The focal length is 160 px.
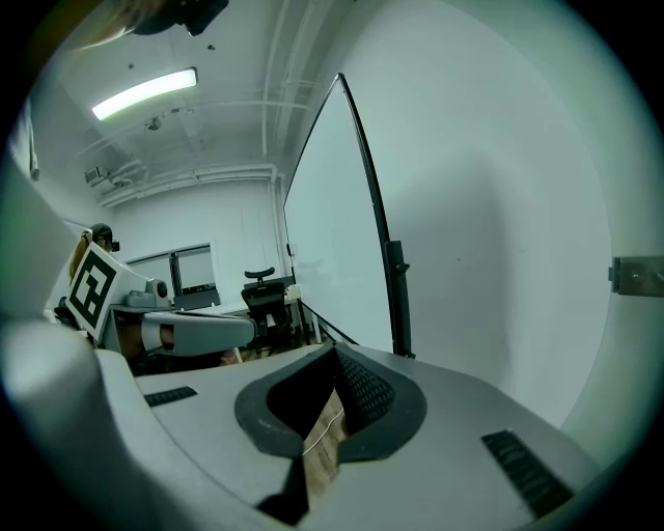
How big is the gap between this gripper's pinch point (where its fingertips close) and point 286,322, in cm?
206.1

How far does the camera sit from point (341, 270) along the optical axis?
1.744ft

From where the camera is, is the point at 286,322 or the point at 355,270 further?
the point at 286,322

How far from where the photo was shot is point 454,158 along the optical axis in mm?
424

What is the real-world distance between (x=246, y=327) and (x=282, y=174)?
3063 millimetres

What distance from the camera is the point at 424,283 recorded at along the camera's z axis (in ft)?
2.179

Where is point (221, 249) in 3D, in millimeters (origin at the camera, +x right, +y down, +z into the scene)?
(-1858, -251, 2285)

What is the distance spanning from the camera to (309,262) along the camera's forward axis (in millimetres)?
886

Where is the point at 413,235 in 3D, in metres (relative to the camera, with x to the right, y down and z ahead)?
(0.370, -0.133, 0.681)

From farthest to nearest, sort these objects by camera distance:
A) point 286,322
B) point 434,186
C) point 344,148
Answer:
point 286,322
point 434,186
point 344,148

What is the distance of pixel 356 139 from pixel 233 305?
256.4 cm

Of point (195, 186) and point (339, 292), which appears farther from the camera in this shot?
point (195, 186)

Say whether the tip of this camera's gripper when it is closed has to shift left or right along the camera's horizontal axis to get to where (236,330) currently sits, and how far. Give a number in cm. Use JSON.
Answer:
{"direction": "left", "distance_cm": 8.3}

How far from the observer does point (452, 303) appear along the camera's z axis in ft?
1.791

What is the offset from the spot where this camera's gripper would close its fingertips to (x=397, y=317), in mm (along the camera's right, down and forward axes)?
(144, 61, 208)

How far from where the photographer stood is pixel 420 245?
65.4 centimetres

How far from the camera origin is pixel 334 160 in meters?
0.444

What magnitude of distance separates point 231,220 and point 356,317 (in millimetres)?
2749

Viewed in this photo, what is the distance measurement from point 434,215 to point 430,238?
9.8 centimetres

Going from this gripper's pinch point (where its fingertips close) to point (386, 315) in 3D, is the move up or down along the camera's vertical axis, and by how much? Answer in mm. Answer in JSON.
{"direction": "down", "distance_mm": 69}

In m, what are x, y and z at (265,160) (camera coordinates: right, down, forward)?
(-1.226, -1.864, 2.384)

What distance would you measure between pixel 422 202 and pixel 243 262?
2625 mm

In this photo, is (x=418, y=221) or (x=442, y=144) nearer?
(x=442, y=144)

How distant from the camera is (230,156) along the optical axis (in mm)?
2182

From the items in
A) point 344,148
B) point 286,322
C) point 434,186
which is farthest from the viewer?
point 286,322

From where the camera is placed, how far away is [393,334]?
0.329 metres

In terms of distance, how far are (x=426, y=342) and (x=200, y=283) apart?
311.9 centimetres
